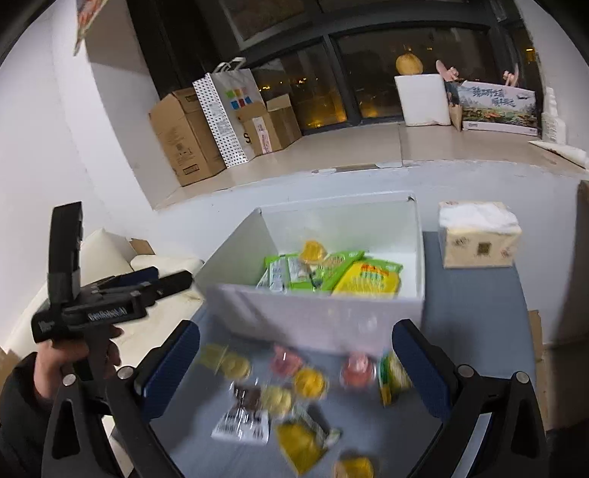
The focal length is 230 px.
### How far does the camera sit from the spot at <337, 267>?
Looks like 36.8cm.

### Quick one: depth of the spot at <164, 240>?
Close to 94.8cm.

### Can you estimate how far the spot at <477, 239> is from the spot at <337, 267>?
About 22.8cm.

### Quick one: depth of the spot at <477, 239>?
The camera is 26.5cm from the spot at <477, 239>.

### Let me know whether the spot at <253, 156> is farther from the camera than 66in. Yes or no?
no

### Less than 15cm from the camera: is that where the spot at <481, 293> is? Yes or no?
no

